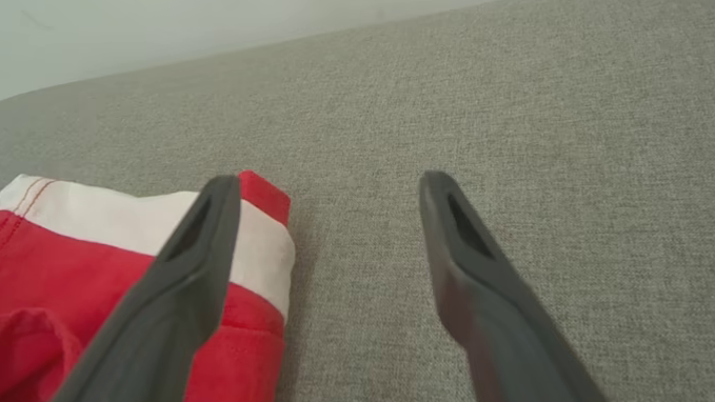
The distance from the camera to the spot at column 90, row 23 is 545 mm.
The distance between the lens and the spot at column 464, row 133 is 213 mm.
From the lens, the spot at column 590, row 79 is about 217 mm away.
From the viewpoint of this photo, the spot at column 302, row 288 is 183 mm away.
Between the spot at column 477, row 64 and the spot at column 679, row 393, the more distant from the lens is the spot at column 477, row 64.
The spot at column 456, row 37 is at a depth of 269 mm.
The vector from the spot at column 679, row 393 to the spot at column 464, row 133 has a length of 113 mm.
